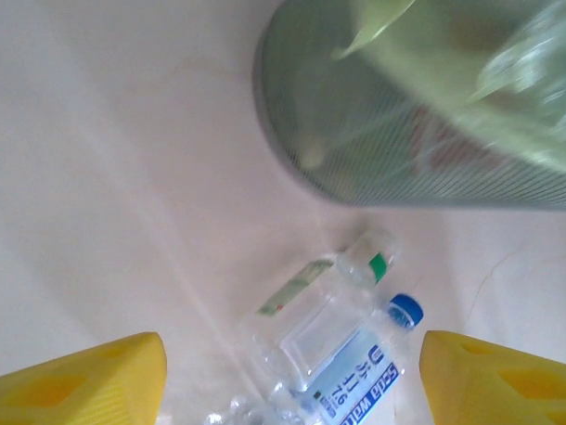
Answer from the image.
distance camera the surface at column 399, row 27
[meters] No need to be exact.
0.15 meters.
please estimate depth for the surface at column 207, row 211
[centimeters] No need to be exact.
29 centimeters.
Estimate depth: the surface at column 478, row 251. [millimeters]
459 millimeters.
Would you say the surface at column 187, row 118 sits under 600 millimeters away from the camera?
Yep.
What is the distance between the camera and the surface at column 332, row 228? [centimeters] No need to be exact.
34 centimeters.
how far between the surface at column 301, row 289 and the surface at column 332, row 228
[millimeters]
87 millimeters.
